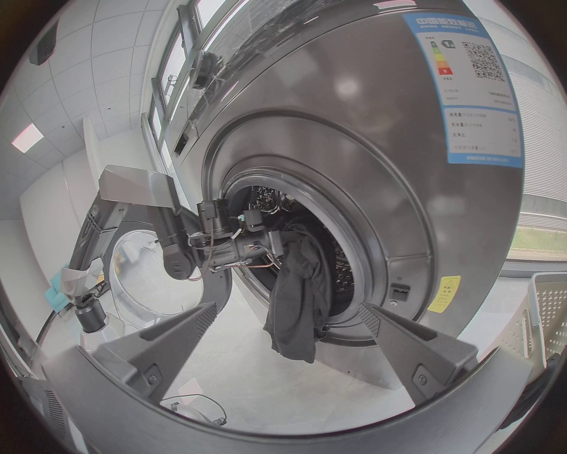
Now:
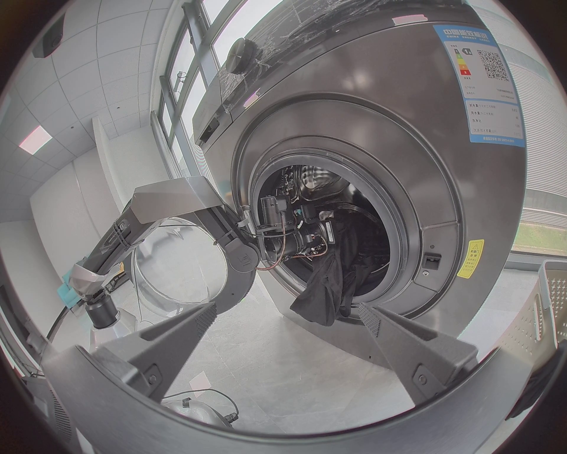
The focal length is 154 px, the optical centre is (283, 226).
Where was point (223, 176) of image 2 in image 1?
[195, 190]
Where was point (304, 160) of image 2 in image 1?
[262, 182]
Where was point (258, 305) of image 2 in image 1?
[240, 316]
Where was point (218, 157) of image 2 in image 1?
[189, 171]
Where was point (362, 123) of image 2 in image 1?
[318, 143]
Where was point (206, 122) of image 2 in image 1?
[178, 135]
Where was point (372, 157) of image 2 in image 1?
[331, 181]
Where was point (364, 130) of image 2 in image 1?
[322, 150]
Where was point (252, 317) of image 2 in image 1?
[234, 327]
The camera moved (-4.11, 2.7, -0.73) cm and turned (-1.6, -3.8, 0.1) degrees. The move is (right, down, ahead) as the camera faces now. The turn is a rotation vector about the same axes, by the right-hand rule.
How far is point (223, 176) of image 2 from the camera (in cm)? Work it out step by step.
In image 1: (195, 190)
Lens distortion: too large to triangulate
Estimated depth: about 36.7 cm
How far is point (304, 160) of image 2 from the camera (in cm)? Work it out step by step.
In image 1: (262, 182)
Lens distortion: small
Corrected for the turn = (262, 182) rotated by (1.6, 3.8, -0.1) degrees = (272, 178)
Parallax in x = 272 - 304 = -32 px
Pixels from centre = 272 - 283 = -11 px
Depth = (focal length * move right - pixels from centre * move ahead) / parallax = (154 * (-4.11) - (-11) * (-0.73)) / (-32) = (-632.94 - 8.03) / (-32) = -640.97 / (-32) = 20.0 cm
